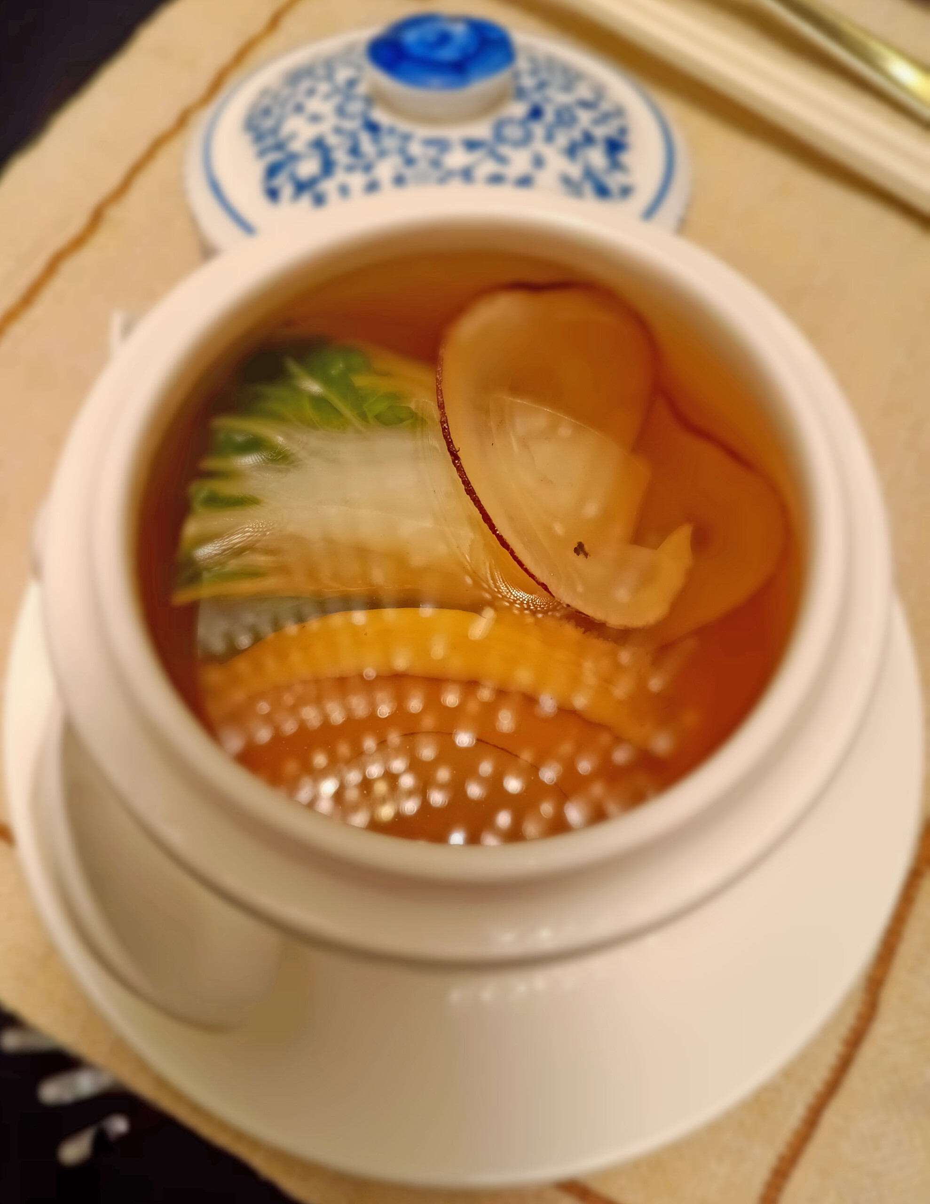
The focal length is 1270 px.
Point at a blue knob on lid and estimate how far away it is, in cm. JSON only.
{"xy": [442, 67], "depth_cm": 22.3}
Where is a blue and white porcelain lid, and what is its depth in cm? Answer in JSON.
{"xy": [431, 125], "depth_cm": 22.7}
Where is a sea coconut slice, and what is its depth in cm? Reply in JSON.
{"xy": [560, 443], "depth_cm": 18.5}
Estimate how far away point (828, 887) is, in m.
0.154
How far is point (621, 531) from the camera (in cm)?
18.3
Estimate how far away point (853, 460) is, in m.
0.133
